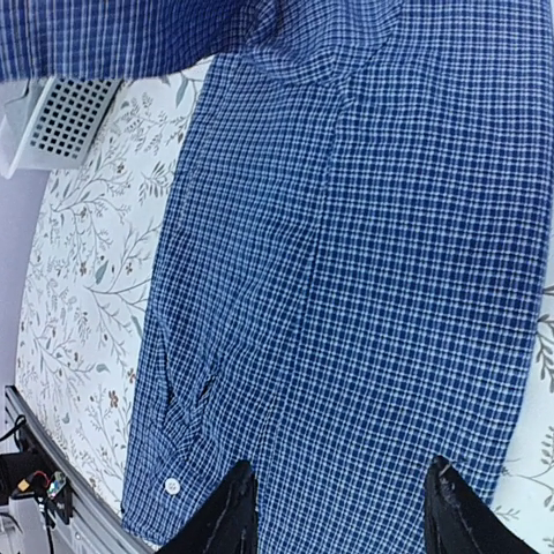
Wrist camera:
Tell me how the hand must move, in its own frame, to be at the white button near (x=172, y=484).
4.7 inches to the left, 6.2 inches down, 3.7 inches forward
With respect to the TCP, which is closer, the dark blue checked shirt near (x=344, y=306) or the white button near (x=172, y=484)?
dark blue checked shirt
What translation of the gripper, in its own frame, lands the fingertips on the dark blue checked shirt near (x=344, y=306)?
0.2 inches to the right, 0.9 inches down, 5.2 inches forward
